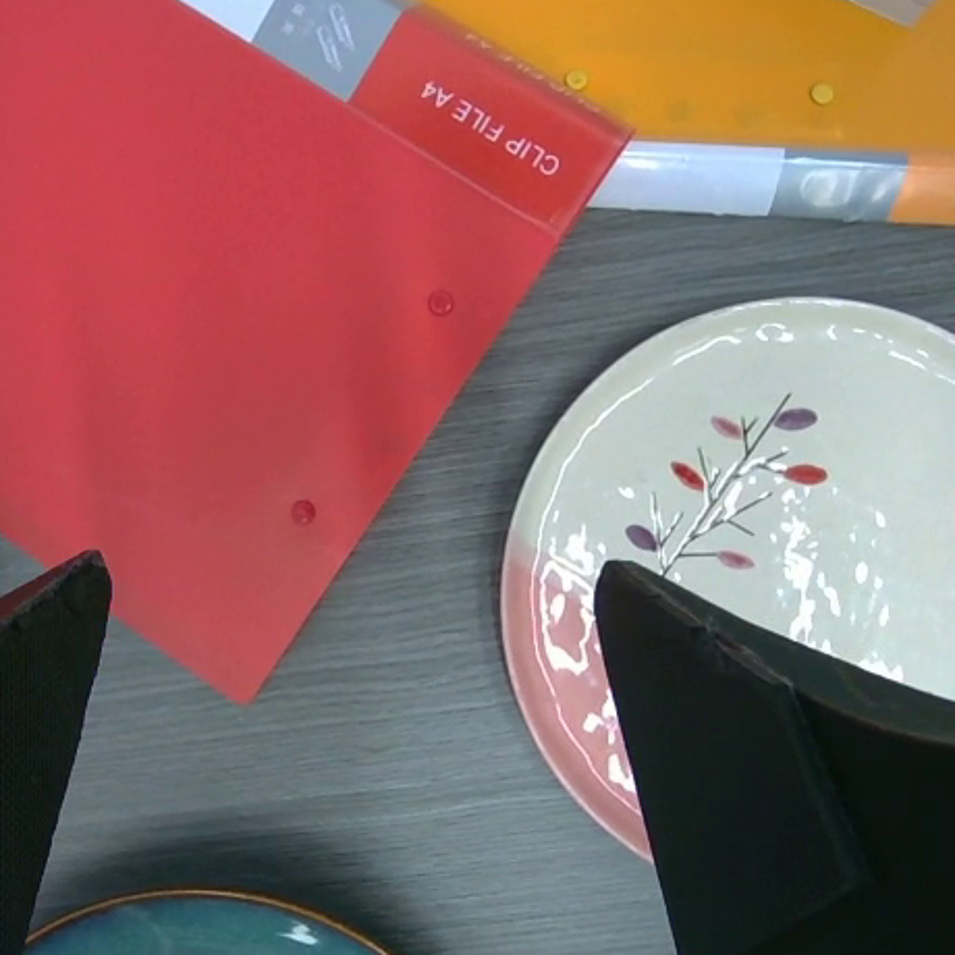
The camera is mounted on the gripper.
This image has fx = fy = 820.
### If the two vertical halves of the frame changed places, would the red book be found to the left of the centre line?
no

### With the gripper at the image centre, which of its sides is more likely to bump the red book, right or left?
left

